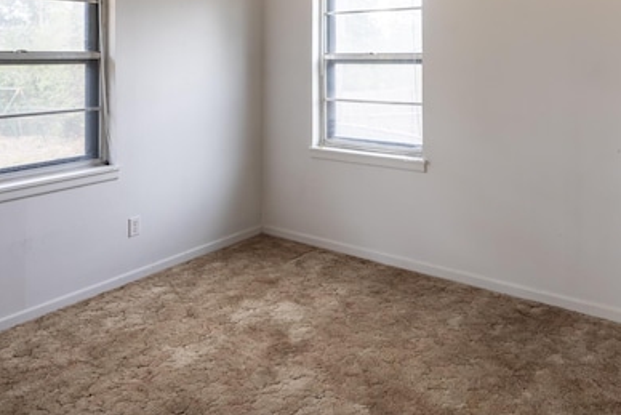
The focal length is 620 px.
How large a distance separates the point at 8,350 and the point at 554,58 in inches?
128

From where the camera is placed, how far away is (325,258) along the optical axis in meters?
4.54

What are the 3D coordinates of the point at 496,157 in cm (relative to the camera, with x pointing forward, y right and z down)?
(370, 115, -31)

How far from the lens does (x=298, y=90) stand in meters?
4.75

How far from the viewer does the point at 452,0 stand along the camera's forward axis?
3.80 m

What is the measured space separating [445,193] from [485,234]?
389 mm

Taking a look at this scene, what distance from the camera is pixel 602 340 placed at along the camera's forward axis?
120 inches

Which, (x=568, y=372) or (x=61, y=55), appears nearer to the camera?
(x=568, y=372)

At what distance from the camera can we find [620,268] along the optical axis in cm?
324

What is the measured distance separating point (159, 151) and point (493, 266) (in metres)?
2.34

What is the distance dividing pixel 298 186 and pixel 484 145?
164 centimetres

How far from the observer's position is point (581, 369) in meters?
2.75

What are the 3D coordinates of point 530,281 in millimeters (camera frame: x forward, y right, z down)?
(3640, 1353, 452)

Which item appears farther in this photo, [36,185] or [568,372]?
[36,185]

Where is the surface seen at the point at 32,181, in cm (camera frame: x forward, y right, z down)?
(356, -149, -13)

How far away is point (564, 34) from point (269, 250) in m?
2.58

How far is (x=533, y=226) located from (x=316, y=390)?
1.73m

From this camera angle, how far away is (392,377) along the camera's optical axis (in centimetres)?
277

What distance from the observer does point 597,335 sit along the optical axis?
3.10 meters

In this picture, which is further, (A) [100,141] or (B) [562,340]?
(A) [100,141]

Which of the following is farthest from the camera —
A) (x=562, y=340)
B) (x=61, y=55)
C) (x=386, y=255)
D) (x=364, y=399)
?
(x=386, y=255)

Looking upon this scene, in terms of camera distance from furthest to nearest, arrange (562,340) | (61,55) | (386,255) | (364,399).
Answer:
(386,255) > (61,55) > (562,340) > (364,399)

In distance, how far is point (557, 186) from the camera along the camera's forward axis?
3445mm
